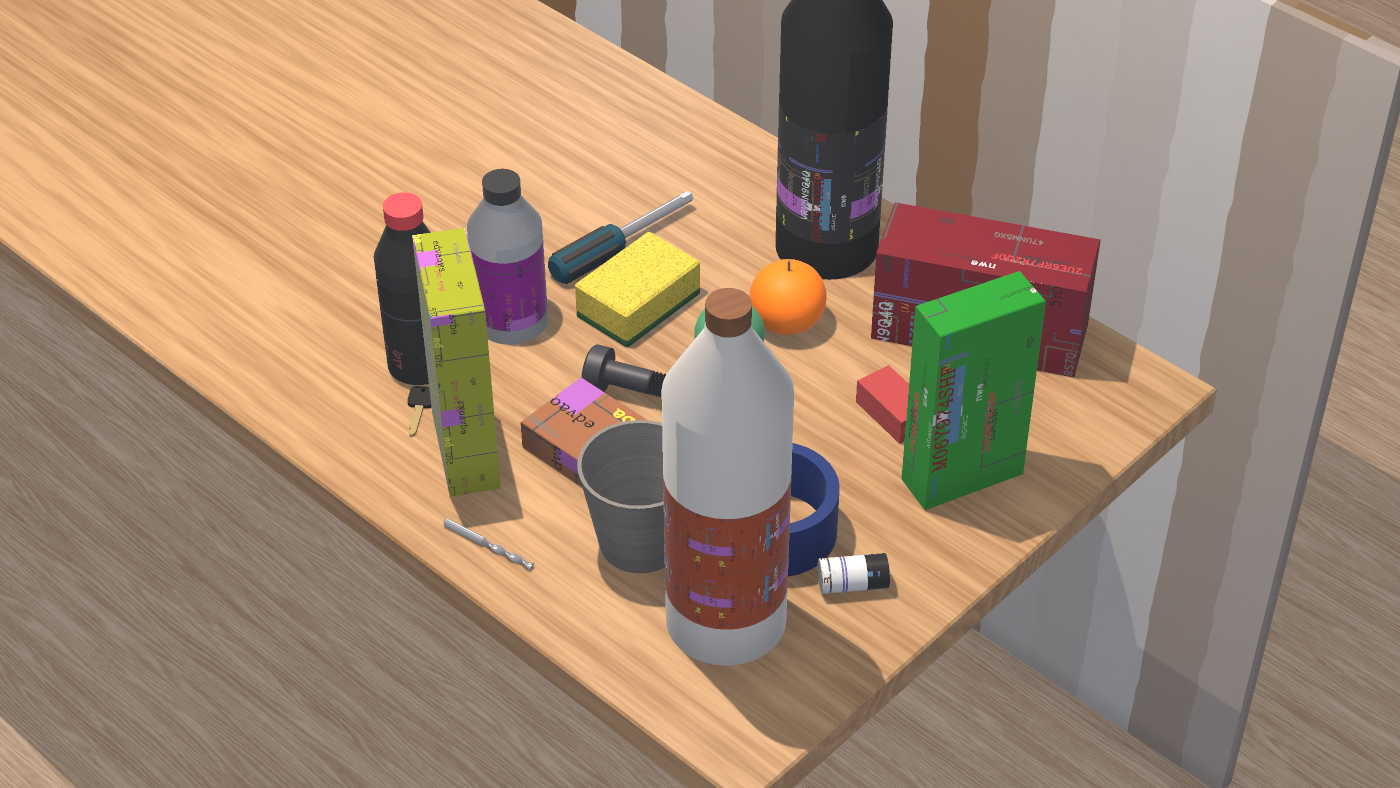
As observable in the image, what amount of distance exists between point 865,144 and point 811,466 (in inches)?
11.30

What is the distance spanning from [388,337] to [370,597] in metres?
0.849

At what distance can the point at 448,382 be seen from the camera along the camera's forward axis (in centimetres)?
177.1

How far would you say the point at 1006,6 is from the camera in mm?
2130

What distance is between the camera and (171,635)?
2.675 m

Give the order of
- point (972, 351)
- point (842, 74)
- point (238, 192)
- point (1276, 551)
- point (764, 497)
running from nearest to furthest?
point (764, 497) → point (972, 351) → point (842, 74) → point (238, 192) → point (1276, 551)

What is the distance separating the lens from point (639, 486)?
1.826 m

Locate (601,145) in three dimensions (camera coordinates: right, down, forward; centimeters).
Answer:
(-8.8, -22.2, 216.2)

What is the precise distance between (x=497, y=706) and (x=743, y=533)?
102.3cm

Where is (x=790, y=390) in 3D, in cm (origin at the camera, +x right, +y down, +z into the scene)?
(6.0, -0.2, 159.9)

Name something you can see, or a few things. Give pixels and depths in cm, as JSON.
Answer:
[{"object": "key", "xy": [418, 402], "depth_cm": 192.3}]

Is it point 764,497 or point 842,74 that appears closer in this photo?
point 764,497

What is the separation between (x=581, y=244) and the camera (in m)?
2.025

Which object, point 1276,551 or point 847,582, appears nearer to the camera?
point 847,582

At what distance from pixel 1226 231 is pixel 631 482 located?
1.989ft

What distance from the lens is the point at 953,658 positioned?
264.9 cm

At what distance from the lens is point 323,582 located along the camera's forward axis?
2730 mm

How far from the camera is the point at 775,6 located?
2.354 m
